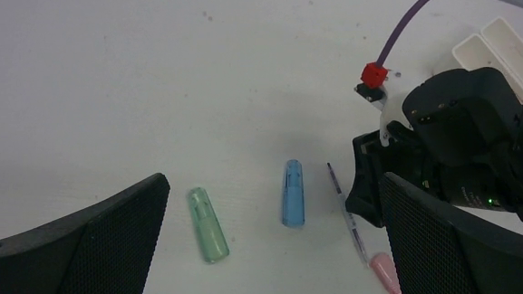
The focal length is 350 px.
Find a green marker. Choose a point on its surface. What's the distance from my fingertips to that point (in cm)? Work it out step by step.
Where the fingertips would meet: at (269, 200), depth ≈ 14.8 cm
Green marker: at (208, 225), depth ≈ 38.9 cm
Forward = object depth - fingertip depth = 38.9 - 14.8 = 24.1 cm
Right of the fingertips ≈ -8.0 cm
Down from the fingertips ≈ 6.8 cm
Distance = √(forward² + right² + down²) = √(24.1² + (-8.0)² + 6.8²) = 26.3 cm
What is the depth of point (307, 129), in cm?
49.4
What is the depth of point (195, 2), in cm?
50.9
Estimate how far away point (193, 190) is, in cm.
40.2
